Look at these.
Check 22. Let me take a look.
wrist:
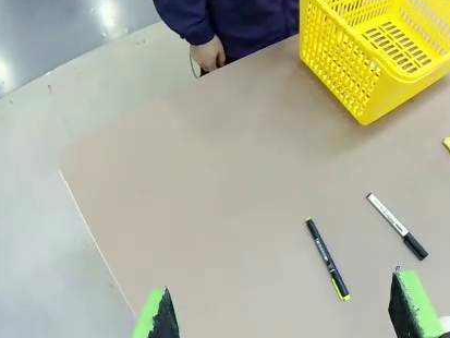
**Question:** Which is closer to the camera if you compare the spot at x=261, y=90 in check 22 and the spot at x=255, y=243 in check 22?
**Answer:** spot at x=255, y=243 in check 22

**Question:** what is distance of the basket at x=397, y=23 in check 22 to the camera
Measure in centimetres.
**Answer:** 76.9

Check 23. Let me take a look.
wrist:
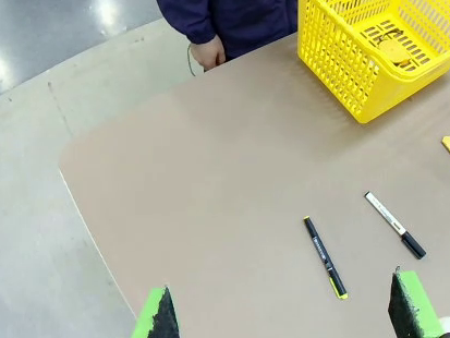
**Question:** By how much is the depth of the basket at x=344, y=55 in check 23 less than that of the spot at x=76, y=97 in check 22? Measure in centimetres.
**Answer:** 118.4

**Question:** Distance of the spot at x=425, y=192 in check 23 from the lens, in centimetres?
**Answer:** 61.1

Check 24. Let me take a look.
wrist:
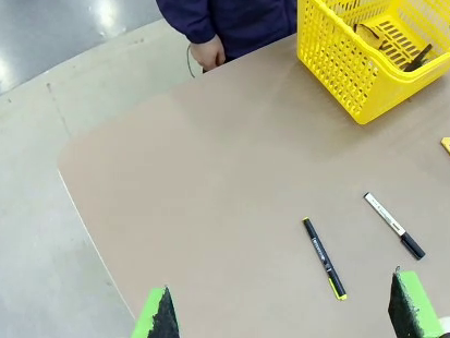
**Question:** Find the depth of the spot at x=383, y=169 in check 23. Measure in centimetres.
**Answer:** 62.6

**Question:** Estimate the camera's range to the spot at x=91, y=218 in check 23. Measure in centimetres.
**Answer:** 57.4

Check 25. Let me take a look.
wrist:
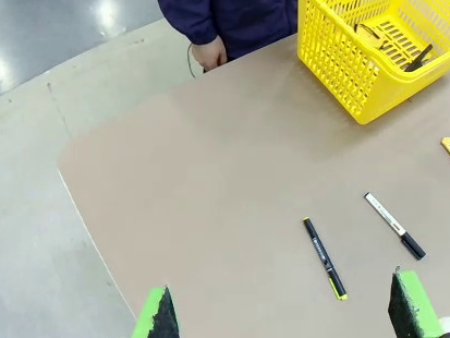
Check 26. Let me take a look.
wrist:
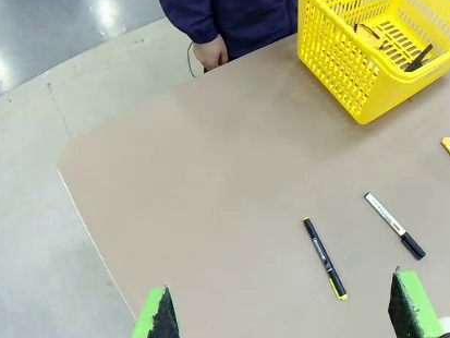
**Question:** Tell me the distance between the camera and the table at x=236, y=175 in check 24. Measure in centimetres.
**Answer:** 61.3

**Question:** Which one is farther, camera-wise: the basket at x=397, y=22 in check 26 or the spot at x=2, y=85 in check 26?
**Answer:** spot at x=2, y=85 in check 26

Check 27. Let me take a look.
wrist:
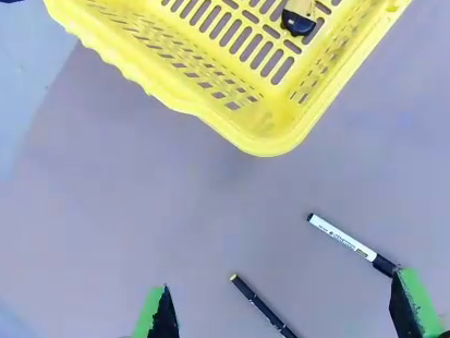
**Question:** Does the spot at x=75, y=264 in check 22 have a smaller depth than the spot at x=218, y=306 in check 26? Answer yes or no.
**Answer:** No.

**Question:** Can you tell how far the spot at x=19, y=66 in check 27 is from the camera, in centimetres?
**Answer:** 144.0

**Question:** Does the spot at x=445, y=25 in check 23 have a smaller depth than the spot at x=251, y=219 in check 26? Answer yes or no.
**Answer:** No.

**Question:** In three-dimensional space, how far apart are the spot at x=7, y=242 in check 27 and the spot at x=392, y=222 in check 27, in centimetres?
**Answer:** 50.6

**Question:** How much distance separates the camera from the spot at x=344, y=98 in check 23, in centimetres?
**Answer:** 64.3

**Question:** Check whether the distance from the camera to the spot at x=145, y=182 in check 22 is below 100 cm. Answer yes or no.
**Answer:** Yes.

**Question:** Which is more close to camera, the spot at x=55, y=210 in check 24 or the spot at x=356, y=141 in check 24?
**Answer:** spot at x=356, y=141 in check 24

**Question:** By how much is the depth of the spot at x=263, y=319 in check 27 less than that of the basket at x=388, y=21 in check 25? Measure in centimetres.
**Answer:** 33.0

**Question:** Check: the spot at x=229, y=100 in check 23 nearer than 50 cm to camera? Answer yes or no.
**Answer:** No.

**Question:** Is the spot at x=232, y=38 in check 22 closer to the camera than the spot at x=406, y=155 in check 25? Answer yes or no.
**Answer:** No.

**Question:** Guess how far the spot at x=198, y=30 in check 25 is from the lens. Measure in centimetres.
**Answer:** 80.3

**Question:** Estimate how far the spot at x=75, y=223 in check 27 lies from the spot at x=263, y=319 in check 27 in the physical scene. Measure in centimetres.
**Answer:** 26.1

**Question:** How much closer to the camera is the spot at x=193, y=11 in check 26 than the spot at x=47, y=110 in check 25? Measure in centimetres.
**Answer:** 92.1

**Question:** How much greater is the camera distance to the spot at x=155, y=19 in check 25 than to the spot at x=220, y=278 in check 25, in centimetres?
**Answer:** 142.5

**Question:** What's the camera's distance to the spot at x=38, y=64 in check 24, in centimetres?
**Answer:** 182.0

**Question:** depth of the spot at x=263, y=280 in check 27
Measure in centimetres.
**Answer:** 44.0

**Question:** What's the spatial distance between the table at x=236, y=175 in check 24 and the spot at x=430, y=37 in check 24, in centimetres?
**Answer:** 51.4

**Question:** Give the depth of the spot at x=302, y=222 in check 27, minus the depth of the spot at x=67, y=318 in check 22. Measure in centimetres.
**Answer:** -89.3

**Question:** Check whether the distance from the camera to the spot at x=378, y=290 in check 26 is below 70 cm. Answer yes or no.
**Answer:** Yes.

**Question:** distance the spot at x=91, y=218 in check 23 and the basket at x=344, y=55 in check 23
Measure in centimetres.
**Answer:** 45.5

